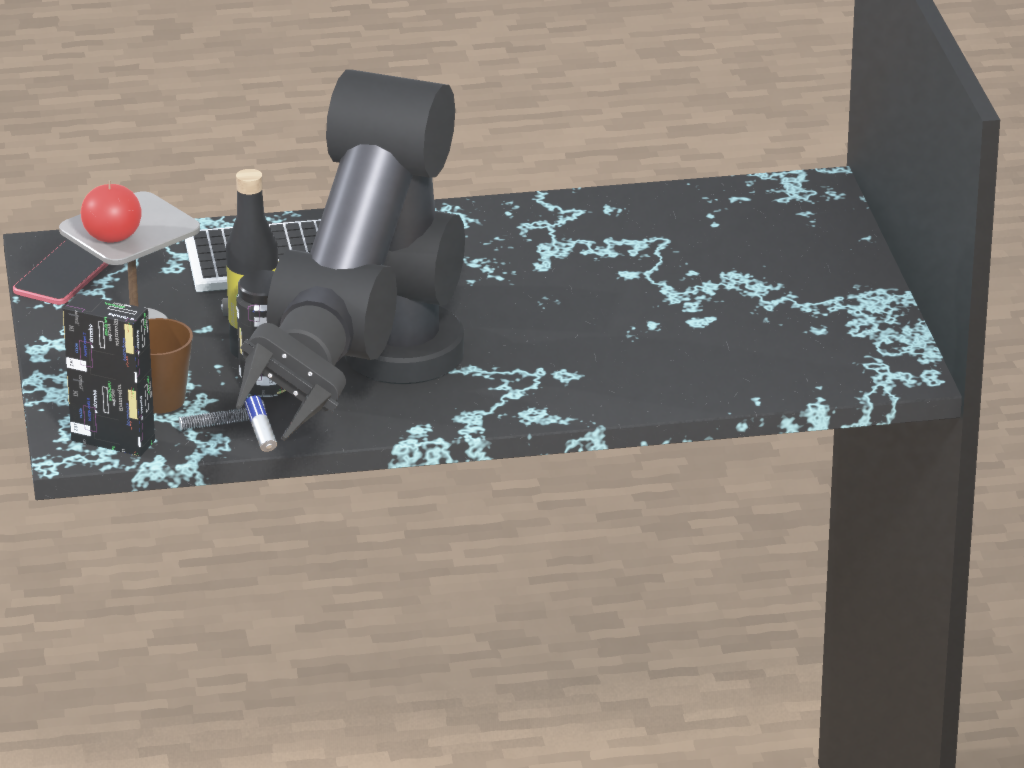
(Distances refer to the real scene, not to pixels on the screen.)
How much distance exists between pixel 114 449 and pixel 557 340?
1.827ft

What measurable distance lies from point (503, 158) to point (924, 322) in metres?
2.406

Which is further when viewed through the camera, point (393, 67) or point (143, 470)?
point (393, 67)

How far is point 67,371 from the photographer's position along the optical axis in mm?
4682

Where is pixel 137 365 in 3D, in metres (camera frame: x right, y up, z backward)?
(-0.416, 0.021, -4.643)

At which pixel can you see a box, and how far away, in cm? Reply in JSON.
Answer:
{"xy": [109, 374], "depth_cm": 466.0}

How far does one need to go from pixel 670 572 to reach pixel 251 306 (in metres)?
1.583

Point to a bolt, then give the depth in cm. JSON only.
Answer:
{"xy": [214, 418], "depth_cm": 473.5}

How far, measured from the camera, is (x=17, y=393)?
662.1 cm

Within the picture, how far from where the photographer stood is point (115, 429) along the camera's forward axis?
469.7 centimetres

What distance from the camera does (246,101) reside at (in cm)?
746.6

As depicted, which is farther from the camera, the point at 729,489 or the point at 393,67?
the point at 393,67

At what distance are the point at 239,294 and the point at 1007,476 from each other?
1.990m

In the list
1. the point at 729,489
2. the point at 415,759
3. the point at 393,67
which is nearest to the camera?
the point at 415,759

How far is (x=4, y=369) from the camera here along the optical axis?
6.684 meters

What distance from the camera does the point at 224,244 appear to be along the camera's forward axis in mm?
5079

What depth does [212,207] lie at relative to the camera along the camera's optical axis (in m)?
7.136

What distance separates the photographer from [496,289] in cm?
502.0

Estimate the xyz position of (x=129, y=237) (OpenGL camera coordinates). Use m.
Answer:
(-0.443, 0.170, -4.839)
